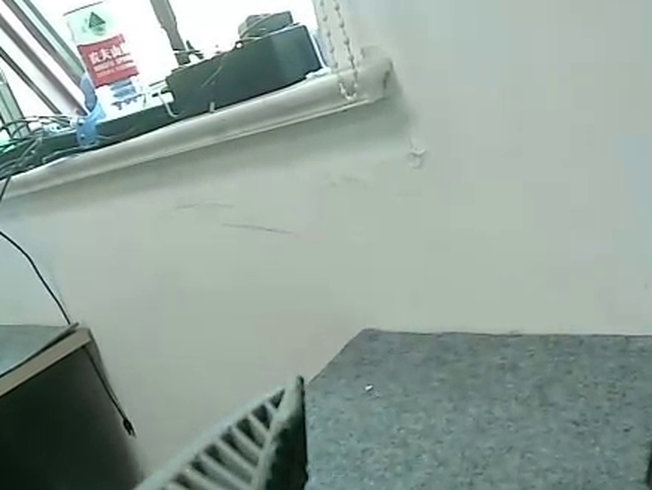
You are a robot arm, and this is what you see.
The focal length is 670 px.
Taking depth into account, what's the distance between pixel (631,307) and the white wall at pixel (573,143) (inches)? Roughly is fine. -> ~6 in
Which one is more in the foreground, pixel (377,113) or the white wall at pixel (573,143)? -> The white wall at pixel (573,143)
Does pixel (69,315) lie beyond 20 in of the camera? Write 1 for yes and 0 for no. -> 1
